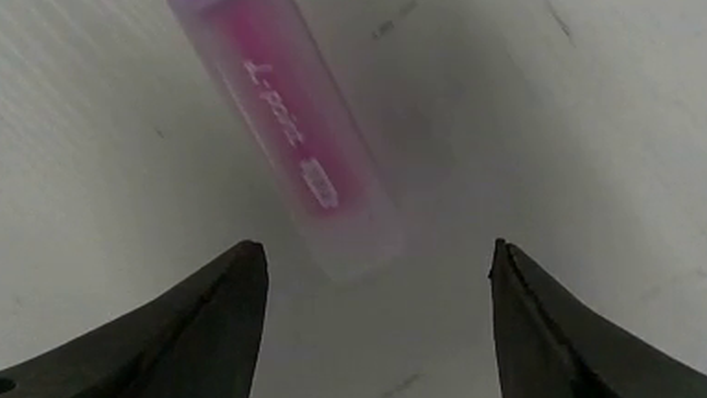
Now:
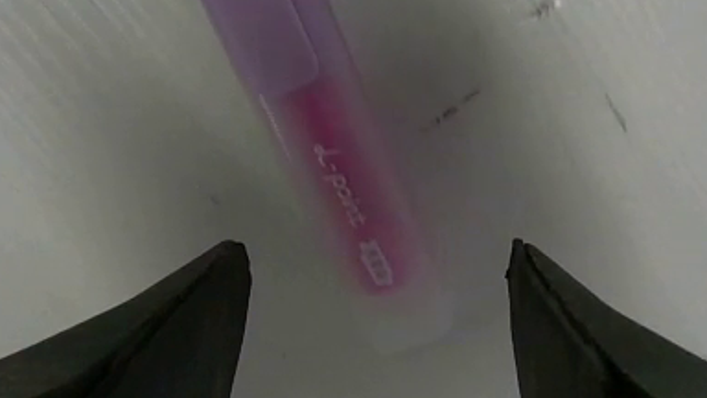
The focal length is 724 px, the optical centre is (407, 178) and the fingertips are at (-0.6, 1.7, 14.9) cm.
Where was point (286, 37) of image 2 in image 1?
out of view
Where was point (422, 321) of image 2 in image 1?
[378, 248]
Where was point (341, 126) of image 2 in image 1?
[271, 41]
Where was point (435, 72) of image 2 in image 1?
out of view
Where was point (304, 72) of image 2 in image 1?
out of view
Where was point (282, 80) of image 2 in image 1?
out of view
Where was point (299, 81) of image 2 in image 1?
out of view
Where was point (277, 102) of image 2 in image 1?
[201, 16]
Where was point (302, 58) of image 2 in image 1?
out of view
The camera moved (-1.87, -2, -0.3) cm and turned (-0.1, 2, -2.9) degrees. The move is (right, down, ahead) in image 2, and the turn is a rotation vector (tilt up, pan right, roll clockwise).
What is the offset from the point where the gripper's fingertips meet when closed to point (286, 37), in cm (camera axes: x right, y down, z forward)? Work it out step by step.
In image 1: out of view, so can't triangulate
Estimated depth ~ 15.3 cm
Right of the camera = (x - centre x) * depth / focal length = (286 - 407) * 15.3 / 724 = -2.6 cm
Down from the camera = (y - centre y) * depth / focal length = (37 - 178) * 15.3 / 724 = -3.0 cm
Offset = (right, down, depth) - fingertips = (-2.6, -3.0, 15.3) - (-0.6, 1.7, 14.9) = (-2.0, -4.7, 0.4) cm
If I closed now, would that point be between the fingertips? no
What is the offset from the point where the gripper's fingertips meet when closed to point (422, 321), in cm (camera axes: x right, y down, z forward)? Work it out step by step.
In image 1: (378, 248)
Lens distortion: small
Corrected for the turn = (378, 248) rotated by (0.1, -2, 2.9) degrees = (349, 245)
Shift in y = 245 - 321 = -76 px
Pixels from centre = 245 - 178 = 67 px
Depth = (focal length * move down - pixels from centre * move ahead) / shift = (724 * (-2) - 67 * (-0.3)) / (-76) = (-1448 - (-20.1)) / (-76) = -1427.9 / (-76) = 18.8 cm
Right of the camera = (x - centre x) * depth / focal length = (422 - 407) * 18.8 / 724 = 0.4 cm
Down from the camera = (y - centre y) * depth / focal length = (321 - 178) * 18.8 / 724 = 3.7 cm
Offset = (right, down, depth) - fingertips = (0.4, 3.7, 18.8) - (-0.6, 1.7, 14.9) = (1.0, 2.0, 3.9) cm
If I closed now, would that point be between the fingertips? no
